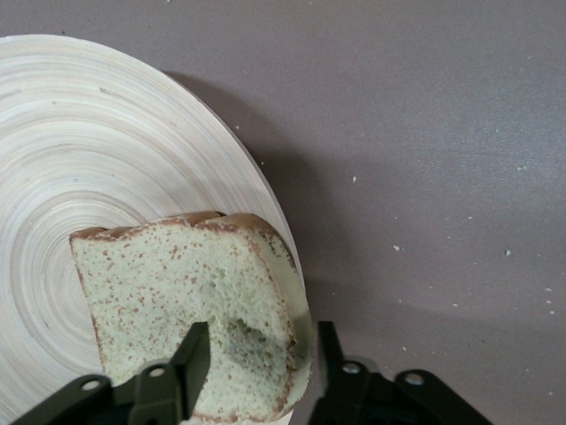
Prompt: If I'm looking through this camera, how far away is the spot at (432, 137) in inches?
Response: 7.1in.

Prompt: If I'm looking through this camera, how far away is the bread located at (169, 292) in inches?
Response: 6.9in.

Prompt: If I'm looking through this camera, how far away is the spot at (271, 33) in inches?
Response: 7.5in.

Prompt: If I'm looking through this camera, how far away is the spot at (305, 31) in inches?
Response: 7.4in.

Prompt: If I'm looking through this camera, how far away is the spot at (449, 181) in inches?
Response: 7.2in.

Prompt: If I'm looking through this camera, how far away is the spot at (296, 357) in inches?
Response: 5.9in.

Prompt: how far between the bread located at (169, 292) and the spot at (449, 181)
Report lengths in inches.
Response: 6.2in.

